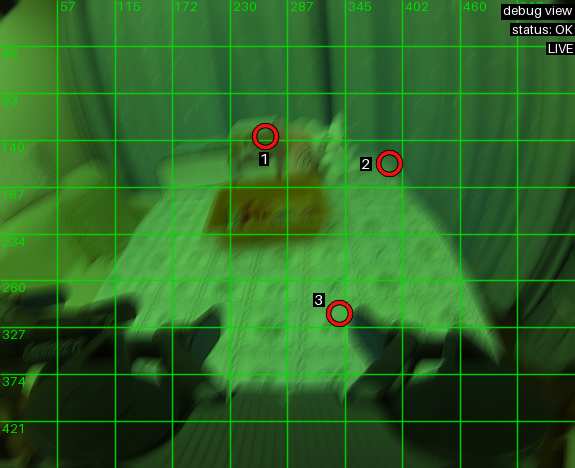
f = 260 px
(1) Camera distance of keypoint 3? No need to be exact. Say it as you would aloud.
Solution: forty-three centimetres
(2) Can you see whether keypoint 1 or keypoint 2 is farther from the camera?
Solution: keypoint 2
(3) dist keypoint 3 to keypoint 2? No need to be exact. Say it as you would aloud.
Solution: sixty-eight centimetres
